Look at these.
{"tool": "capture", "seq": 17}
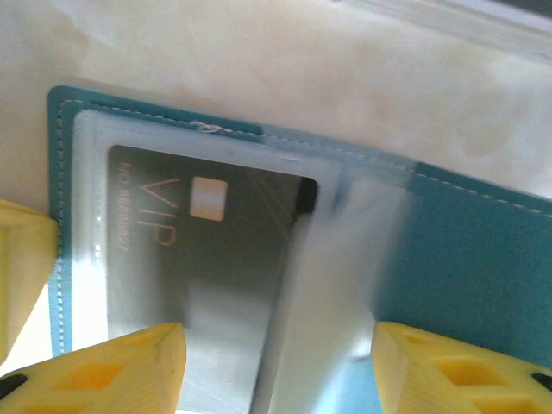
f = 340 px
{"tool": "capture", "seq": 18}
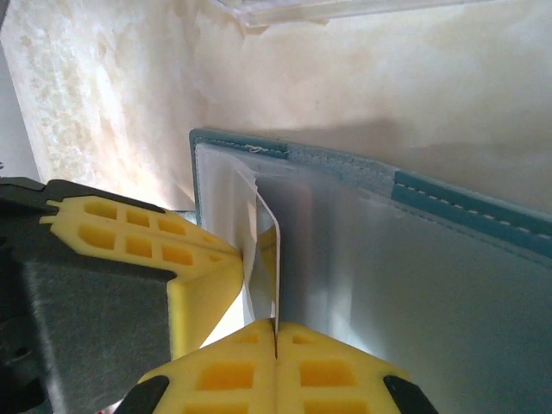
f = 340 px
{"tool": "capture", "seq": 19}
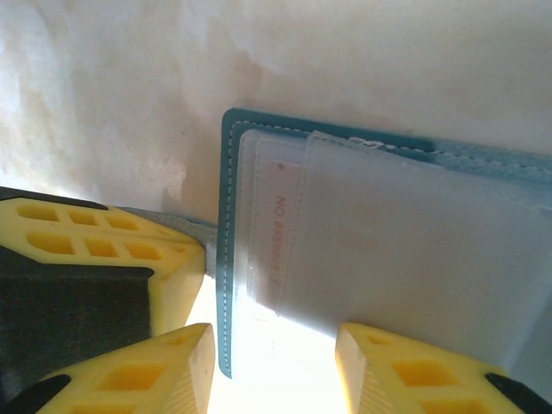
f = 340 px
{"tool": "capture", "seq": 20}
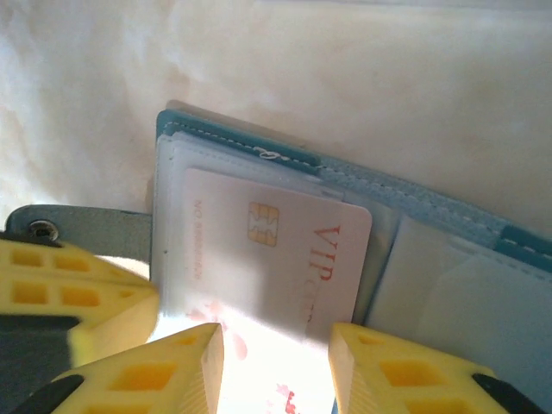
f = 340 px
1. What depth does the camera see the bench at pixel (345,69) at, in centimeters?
8 centimeters
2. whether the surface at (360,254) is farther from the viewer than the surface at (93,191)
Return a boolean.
False
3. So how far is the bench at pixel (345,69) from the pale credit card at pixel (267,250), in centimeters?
5 centimeters
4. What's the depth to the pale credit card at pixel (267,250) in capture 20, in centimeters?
9 centimeters
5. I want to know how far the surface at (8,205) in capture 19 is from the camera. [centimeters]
9 centimeters
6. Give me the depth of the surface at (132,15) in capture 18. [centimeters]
16 centimeters
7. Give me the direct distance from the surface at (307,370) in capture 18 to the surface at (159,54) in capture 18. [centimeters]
15 centimeters
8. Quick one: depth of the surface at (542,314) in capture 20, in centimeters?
7 centimeters
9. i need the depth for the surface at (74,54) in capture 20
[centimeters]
13 centimeters
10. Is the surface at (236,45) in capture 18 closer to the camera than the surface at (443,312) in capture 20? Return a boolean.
False
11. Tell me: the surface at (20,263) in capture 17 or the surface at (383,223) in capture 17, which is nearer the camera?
The surface at (20,263) in capture 17
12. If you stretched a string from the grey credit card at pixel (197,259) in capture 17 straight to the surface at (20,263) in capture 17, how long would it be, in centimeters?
4 centimeters
